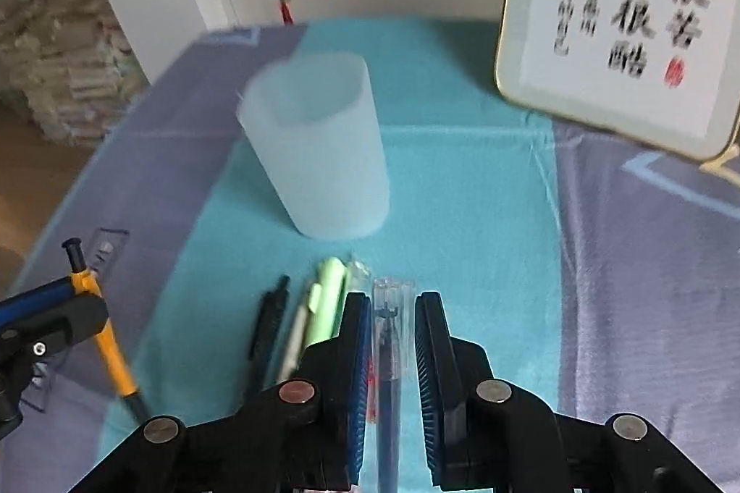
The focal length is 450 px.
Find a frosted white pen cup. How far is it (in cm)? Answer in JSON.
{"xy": [316, 150], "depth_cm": 22.1}
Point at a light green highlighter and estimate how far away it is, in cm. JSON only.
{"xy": [328, 295], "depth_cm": 24.3}
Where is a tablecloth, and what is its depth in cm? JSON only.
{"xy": [467, 204], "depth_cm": 28.4}
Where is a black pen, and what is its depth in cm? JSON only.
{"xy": [268, 322], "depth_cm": 24.4}
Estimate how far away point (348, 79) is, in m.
0.244
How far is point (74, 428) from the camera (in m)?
0.205
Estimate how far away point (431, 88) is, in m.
0.368
